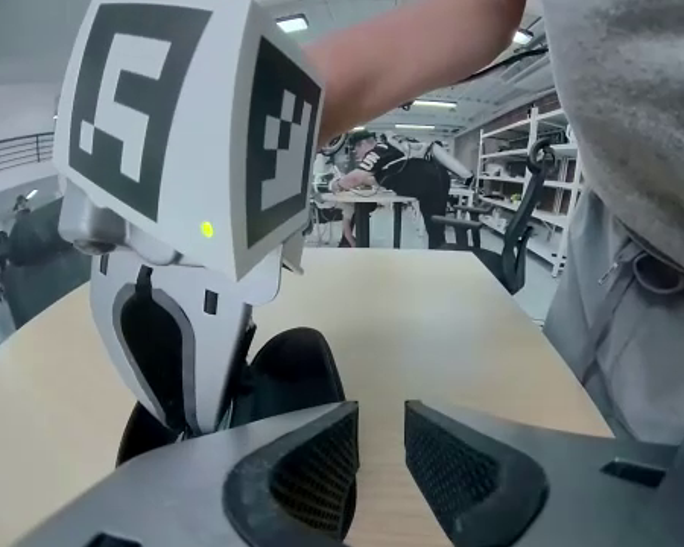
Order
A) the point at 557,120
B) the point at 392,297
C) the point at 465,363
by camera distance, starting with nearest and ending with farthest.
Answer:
the point at 465,363 < the point at 392,297 < the point at 557,120

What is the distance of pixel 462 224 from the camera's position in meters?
0.963

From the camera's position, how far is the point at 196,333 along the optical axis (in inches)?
4.72

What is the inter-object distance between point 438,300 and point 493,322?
82mm

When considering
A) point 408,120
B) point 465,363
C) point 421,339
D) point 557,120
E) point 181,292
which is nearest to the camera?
point 181,292

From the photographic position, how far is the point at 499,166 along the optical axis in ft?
11.339

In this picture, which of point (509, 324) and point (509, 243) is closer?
point (509, 324)

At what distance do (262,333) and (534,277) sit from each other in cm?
289.8

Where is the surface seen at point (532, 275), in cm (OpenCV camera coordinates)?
(218.5, -0.7, 211.4)

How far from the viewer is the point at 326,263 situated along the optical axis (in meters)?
0.449

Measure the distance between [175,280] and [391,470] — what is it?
0.174 m

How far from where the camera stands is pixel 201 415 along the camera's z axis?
129mm

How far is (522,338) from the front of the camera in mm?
211

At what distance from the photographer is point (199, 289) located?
114 mm

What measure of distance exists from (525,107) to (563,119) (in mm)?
2075

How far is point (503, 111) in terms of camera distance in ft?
12.085

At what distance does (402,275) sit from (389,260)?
0.068m

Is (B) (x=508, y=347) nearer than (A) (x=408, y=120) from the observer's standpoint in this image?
Yes

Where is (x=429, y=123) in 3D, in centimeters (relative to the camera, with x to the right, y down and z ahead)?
(184.1, -342.7, 447.7)

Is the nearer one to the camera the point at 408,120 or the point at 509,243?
the point at 509,243

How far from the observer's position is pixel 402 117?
4503 millimetres

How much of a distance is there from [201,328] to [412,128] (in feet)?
19.101

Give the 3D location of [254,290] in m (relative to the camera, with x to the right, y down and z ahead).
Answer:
(-0.043, 0.008, 0.112)
